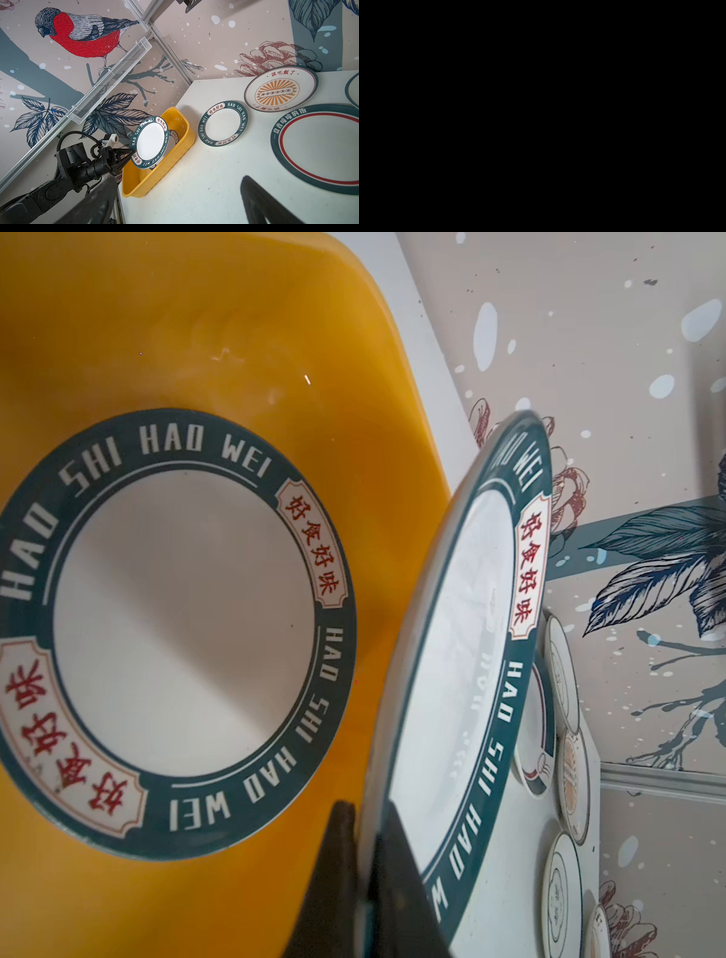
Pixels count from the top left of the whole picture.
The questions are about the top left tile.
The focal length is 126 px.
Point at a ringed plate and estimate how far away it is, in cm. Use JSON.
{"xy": [318, 147], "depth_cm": 25.9}
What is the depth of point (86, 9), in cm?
54.2
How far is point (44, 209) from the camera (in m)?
0.316
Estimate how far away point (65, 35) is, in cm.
51.9
